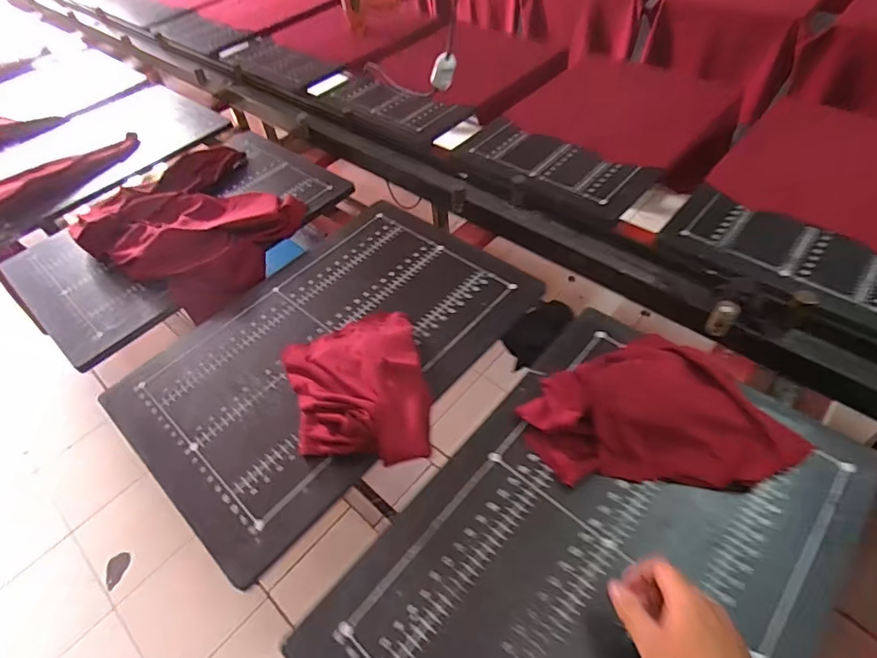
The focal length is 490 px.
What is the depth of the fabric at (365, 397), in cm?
67.4
